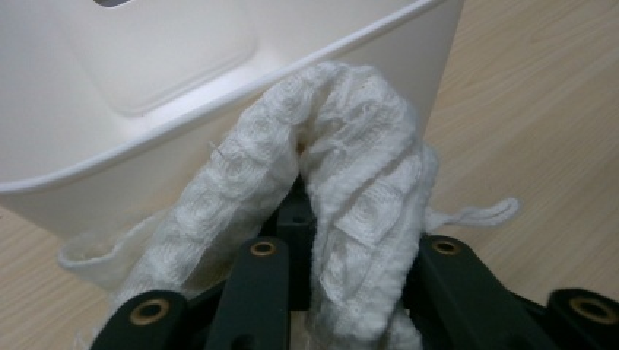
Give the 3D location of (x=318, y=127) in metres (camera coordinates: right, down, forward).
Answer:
(0.002, -0.013, 0.084)

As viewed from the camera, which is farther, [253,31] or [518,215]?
[253,31]

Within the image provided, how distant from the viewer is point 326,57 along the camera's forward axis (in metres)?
0.089

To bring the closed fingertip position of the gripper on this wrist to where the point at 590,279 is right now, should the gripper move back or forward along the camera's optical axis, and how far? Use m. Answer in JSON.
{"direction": "forward", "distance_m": 0.066}

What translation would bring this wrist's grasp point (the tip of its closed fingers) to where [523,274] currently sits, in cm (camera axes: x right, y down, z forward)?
(11.6, 5.1, 7.1)

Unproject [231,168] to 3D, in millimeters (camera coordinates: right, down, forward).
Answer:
(-20, -2, 81)

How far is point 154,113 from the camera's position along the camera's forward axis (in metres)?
0.305

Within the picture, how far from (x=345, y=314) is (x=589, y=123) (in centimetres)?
28.2

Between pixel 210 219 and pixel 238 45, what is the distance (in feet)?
0.926

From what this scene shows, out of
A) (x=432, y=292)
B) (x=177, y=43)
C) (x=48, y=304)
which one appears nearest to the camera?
(x=432, y=292)

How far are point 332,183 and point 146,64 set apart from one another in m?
0.284

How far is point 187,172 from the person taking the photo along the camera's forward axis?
3.64 inches

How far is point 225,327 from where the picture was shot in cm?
5.2

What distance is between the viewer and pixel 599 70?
27.5 cm

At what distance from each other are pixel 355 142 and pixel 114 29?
0.285 metres

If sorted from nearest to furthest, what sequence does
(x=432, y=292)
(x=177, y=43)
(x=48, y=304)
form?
1. (x=432, y=292)
2. (x=48, y=304)
3. (x=177, y=43)

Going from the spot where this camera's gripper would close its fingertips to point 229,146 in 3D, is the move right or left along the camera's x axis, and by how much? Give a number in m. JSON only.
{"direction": "left", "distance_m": 0.030}

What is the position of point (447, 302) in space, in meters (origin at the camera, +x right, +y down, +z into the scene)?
(0.026, 0.024, 0.058)

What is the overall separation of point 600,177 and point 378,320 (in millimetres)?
239

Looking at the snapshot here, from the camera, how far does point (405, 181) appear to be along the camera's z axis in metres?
0.076

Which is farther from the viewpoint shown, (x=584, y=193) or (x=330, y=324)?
(x=584, y=193)

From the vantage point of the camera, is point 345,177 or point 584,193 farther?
point 584,193

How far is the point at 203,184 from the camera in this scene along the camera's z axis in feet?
0.270

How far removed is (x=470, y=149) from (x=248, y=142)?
8.40 inches

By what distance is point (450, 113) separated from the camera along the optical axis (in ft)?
0.874

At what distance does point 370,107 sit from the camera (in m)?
0.080

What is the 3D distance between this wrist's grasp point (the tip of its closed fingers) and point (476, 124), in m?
0.196
